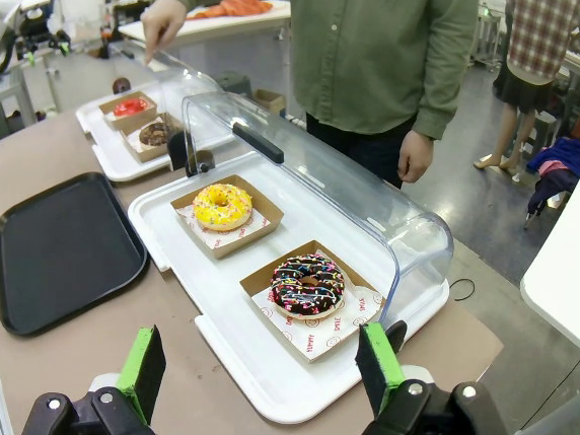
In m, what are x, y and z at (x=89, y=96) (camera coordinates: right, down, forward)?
(-1.724, -1.043, 2.725)

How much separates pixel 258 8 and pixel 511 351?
2.129 metres

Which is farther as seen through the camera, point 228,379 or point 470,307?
point 470,307

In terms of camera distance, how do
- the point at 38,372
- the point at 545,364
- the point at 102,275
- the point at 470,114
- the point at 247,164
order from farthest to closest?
the point at 470,114 > the point at 545,364 > the point at 247,164 > the point at 102,275 > the point at 38,372

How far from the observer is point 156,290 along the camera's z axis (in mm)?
485

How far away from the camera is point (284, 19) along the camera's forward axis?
1873mm

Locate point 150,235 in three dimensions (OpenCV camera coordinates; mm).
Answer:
(-213, 28, 535)

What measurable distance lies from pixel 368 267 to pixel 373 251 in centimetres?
3.1

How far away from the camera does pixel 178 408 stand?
1.180 feet

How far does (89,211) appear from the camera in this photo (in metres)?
0.613

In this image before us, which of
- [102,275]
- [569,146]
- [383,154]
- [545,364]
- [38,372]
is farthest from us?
[569,146]

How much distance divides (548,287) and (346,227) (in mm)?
351

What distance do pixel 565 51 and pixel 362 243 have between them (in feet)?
5.125

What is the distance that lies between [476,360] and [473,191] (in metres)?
1.650

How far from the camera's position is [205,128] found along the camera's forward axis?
0.617m

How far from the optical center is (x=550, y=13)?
1153 mm

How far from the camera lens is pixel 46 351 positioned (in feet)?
1.297

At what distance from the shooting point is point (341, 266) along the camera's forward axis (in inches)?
19.13

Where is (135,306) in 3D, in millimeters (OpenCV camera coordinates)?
(-212, 123, 463)

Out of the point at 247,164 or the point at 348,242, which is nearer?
the point at 348,242

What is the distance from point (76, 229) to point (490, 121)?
2.820m

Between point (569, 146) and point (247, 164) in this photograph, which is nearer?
point (247, 164)

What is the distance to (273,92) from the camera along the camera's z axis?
251.9 centimetres
